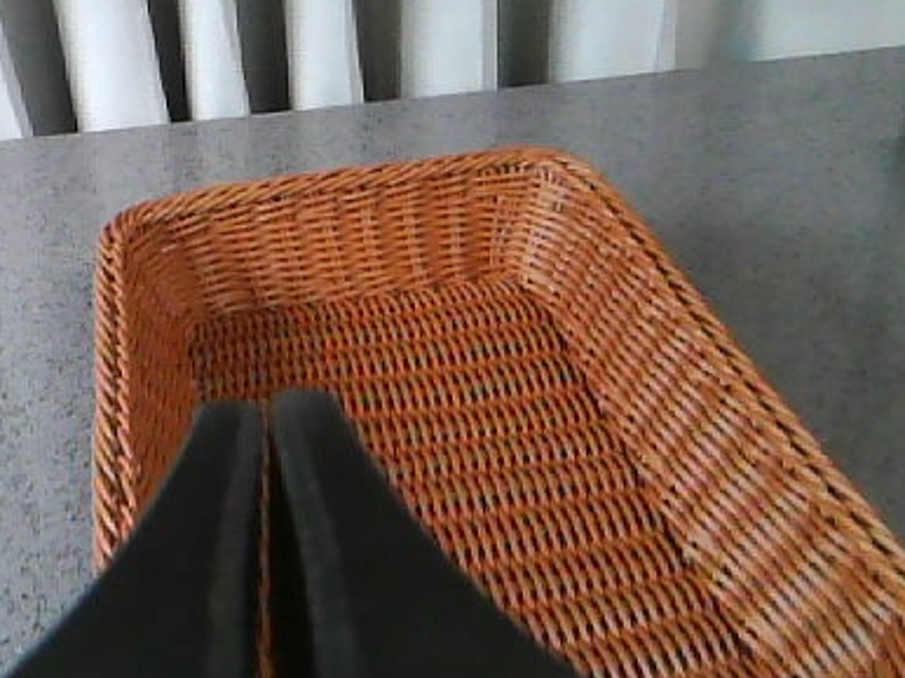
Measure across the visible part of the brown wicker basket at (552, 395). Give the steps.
Physical span ~ 31.8 cm
Edge pixels: (98, 279), (901, 548)
Span in pixels = sqrt((901 - 98)**2 + (548 - 279)**2) = 847 px
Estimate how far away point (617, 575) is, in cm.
41.5
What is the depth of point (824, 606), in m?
0.362
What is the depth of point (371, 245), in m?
0.571
